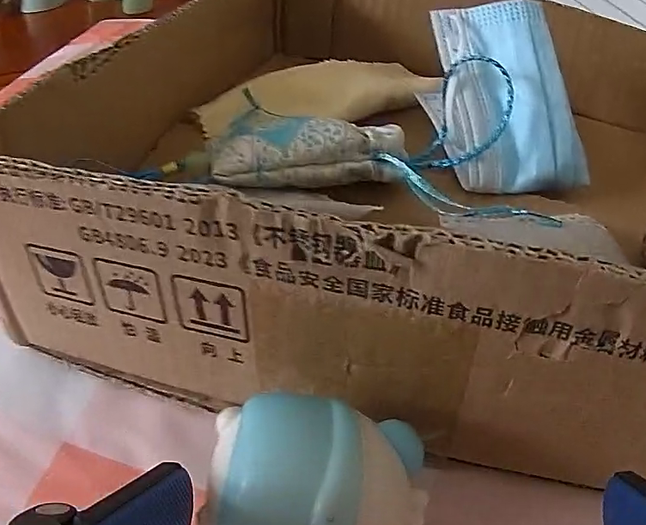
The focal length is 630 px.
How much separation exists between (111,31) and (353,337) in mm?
390

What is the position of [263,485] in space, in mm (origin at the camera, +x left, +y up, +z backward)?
(13, -46, -129)

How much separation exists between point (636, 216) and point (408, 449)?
0.17 m

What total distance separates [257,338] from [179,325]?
0.075 feet

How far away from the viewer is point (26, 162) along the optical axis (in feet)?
0.51

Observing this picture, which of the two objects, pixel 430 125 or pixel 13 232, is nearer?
pixel 13 232

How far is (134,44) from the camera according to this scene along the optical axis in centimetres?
23.8

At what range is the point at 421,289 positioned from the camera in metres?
0.14

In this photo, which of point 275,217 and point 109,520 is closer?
point 109,520

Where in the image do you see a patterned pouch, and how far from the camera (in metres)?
(294, 153), 0.223 metres

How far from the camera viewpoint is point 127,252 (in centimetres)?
15.7

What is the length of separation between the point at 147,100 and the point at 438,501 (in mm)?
195

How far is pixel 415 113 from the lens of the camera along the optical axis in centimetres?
31.8

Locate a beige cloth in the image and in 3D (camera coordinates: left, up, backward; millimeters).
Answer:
(328,93), at (-1, 78, -289)

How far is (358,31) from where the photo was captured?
35.3 cm

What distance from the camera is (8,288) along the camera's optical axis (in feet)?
0.61

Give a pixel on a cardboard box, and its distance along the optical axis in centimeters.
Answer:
[508, 338], 13.7 centimeters

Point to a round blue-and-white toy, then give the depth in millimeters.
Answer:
(311, 492), 126 millimeters

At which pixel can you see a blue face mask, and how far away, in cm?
[508, 97], 25.0 cm

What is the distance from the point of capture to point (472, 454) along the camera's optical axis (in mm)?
167

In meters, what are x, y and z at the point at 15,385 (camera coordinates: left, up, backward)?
(0.106, -0.039, -0.198)

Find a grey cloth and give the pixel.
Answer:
(560, 235)

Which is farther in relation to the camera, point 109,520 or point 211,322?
point 211,322
